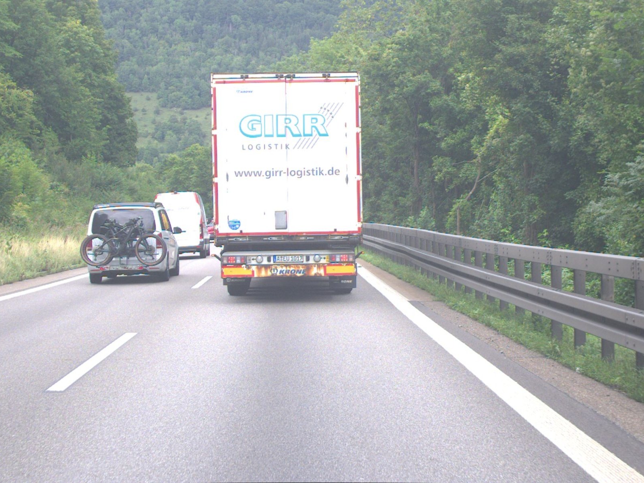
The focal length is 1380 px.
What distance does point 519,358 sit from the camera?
593 inches

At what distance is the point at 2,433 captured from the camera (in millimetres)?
9637

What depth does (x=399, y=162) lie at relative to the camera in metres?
76.9

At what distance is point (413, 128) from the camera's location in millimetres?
70583

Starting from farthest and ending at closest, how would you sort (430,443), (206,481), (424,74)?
(424,74), (430,443), (206,481)

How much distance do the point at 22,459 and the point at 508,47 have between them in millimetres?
36127

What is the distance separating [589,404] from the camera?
37.0ft

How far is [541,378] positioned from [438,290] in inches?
553

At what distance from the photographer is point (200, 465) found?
8.38 m

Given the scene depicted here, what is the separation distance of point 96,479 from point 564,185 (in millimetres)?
36327

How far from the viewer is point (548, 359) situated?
1475 centimetres

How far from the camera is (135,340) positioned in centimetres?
1681

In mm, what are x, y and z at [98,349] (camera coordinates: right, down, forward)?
(-2528, 1215, 15570)

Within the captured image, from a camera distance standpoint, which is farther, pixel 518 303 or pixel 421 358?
pixel 518 303

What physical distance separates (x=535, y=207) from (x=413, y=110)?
28853 millimetres

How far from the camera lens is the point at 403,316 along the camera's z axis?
2086cm

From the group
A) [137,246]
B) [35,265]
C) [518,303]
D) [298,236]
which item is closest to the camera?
[518,303]

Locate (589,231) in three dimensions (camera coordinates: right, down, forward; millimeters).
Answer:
(7989, -303, 41345)

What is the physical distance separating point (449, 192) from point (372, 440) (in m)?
57.7

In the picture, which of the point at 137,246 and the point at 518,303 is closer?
the point at 518,303

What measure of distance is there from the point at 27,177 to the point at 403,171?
81.0ft

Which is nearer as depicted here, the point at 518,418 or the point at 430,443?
the point at 430,443

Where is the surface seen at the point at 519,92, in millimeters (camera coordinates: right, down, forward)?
(6647, -4974, 46453)
